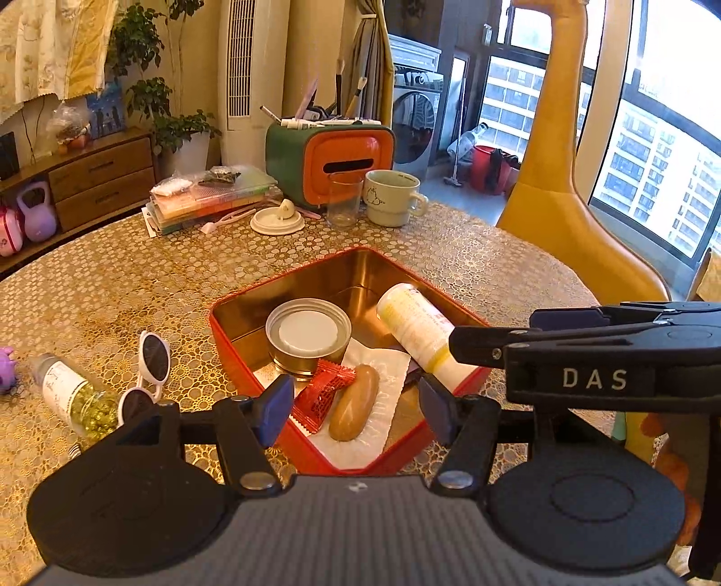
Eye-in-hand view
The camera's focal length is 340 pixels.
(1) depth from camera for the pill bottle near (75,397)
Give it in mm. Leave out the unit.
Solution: 184
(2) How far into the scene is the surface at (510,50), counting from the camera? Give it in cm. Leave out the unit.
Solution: 197.5
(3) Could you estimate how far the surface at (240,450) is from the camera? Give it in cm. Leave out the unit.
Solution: 6.8
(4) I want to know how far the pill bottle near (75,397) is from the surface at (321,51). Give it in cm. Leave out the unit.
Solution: 172.0
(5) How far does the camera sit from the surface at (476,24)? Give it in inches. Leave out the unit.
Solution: 72.8
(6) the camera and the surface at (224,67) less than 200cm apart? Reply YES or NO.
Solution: YES
